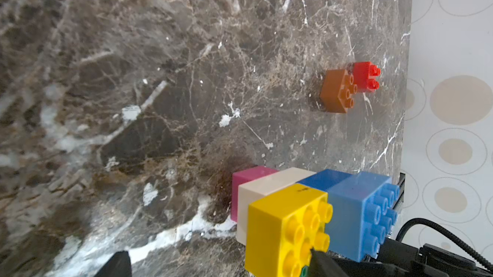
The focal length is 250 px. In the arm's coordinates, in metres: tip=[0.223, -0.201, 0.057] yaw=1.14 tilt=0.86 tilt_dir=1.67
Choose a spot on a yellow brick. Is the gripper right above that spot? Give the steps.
Yellow brick: at (285, 232)
Going straight down, the gripper lands at: (153, 222)
Error right in the image ≈ 0.030 m
Error up in the image ≈ 0.004 m
Image right, in the arm's axes = (cos(yaw), sin(yaw)) = (cos(1.14), sin(1.14)) = (0.418, 0.909)
Image up, in the arm's axes = (-sin(yaw), cos(yaw)) = (-0.909, 0.418)
Move = error right * image right + error up * image up = 0.030 * (0.418, 0.909) + 0.004 * (-0.909, 0.418) = (0.009, 0.029) m
Goal = tip + move = (0.223, -0.201) + (0.009, 0.029) = (0.232, -0.172) m
Distance to move = sqrt(0.009^2 + 0.029^2) = 0.030 m
Lined up (within 0.02 m)? 0.030 >= 0.02, so no
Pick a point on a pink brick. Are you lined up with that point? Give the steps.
Pink brick: at (251, 178)
Going straight down, the gripper lands at: (153, 222)
Error right in the image ≈ 0.060 m
Error up in the image ≈ 0.013 m
Image right, in the arm's axes = (cos(yaw), sin(yaw)) = (cos(1.14), sin(1.14)) = (0.418, 0.909)
Image up, in the arm's axes = (-sin(yaw), cos(yaw)) = (-0.909, 0.418)
Move = error right * image right + error up * image up = 0.060 * (0.418, 0.909) + 0.013 * (-0.909, 0.418) = (0.013, 0.060) m
Goal = tip + move = (0.223, -0.201) + (0.013, 0.060) = (0.236, -0.141) m
Distance to move = sqrt(0.013^2 + 0.060^2) = 0.061 m
Lined up (within 0.02 m)? 0.061 >= 0.02, so no
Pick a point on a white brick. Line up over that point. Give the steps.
White brick: at (271, 187)
Going straight down, the gripper lands at: (153, 222)
Error right in the image ≈ 0.055 m
Error up in the image ≈ 0.012 m
Image right, in the arm's axes = (cos(yaw), sin(yaw)) = (cos(1.14), sin(1.14)) = (0.418, 0.909)
Image up, in the arm's axes = (-sin(yaw), cos(yaw)) = (-0.909, 0.418)
Move = error right * image right + error up * image up = 0.055 * (0.418, 0.909) + 0.012 * (-0.909, 0.418) = (0.012, 0.055) m
Goal = tip + move = (0.223, -0.201) + (0.012, 0.055) = (0.235, -0.146) m
Distance to move = sqrt(0.012^2 + 0.055^2) = 0.056 m
Lined up before the move (within 0.02 m)? 0.056 >= 0.02, so no
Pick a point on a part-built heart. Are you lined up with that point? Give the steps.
Part-built heart: at (290, 205)
Going straight down, the gripper lands at: (153, 222)
Error right in the image ≈ 0.042 m
Error up in the image ≈ 0.012 m
Image right, in the arm's axes = (cos(yaw), sin(yaw)) = (cos(1.14), sin(1.14)) = (0.418, 0.909)
Image up, in the arm's axes = (-sin(yaw), cos(yaw)) = (-0.909, 0.418)
Move = error right * image right + error up * image up = 0.042 * (0.418, 0.909) + 0.012 * (-0.909, 0.418) = (0.007, 0.043) m
Goal = tip + move = (0.223, -0.201) + (0.007, 0.043) = (0.230, -0.158) m
Distance to move = sqrt(0.007^2 + 0.043^2) = 0.044 m
Lined up (within 0.02 m)? 0.044 >= 0.02, so no
